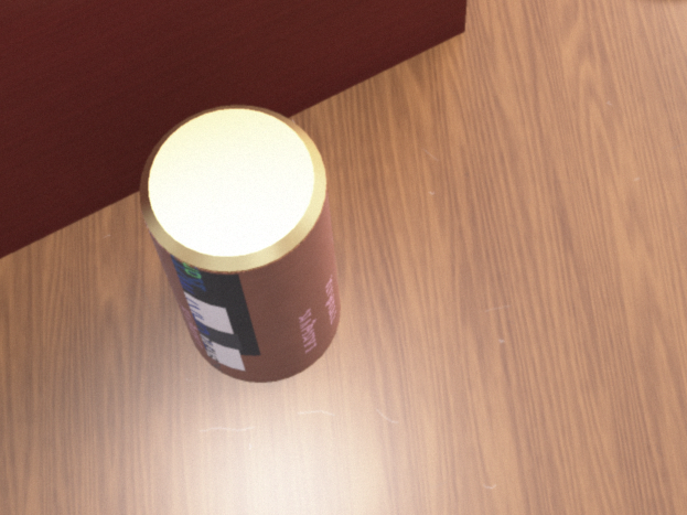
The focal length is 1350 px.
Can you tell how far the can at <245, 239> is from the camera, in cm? 46.0
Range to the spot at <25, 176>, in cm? 55.4
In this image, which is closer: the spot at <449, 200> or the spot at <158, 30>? spot at <158, 30>
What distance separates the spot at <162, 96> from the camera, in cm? 55.6
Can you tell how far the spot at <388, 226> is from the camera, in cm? 59.6
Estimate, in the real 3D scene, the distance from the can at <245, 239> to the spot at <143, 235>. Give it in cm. 14.9
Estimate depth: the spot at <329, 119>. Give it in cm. 62.0
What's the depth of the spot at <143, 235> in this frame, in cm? 59.9
